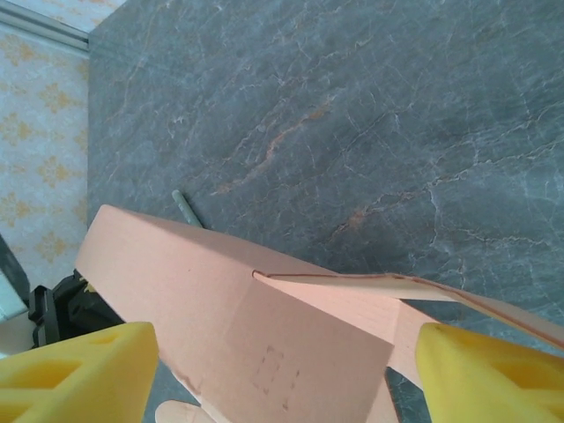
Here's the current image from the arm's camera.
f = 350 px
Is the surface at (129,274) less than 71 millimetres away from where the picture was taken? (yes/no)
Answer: no
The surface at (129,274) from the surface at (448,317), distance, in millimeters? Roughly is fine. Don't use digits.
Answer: two hundred one millimetres
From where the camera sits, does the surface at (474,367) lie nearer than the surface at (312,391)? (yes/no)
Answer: yes
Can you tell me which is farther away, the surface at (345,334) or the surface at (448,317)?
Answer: the surface at (448,317)
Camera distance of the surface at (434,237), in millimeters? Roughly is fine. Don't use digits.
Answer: two hundred thirty-nine millimetres
